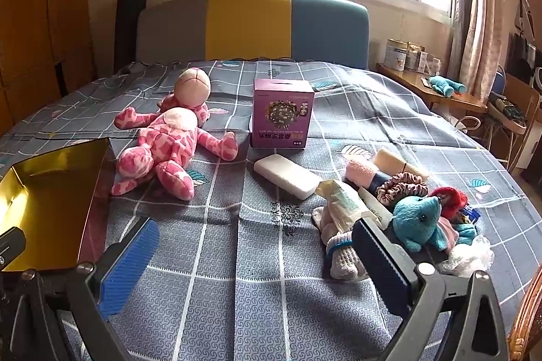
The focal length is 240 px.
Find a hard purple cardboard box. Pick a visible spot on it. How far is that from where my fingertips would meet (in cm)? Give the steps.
Where the fingertips would meet: pixel (256, 213), depth ~ 12.9 cm
Hard purple cardboard box: pixel (282, 103), depth ~ 38.7 cm
Forward = object depth - fingertip depth = 38.7 - 12.9 = 25.8 cm
Right of the fingertips ~ 4.5 cm
Down from the fingertips ~ -11.2 cm
Total distance = sqrt(forward**2 + right**2 + down**2) = sqrt(25.8**2 + 4.5**2 + (-11.2)**2) = 28.5 cm
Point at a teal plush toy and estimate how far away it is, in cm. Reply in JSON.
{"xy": [416, 215], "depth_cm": 23.3}
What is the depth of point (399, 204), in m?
0.264
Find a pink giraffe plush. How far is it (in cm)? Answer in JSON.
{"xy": [169, 137], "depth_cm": 32.6}
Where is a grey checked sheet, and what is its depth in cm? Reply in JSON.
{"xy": [235, 295], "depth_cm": 19.7}
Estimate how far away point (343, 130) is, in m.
0.510
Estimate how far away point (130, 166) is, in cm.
26.5
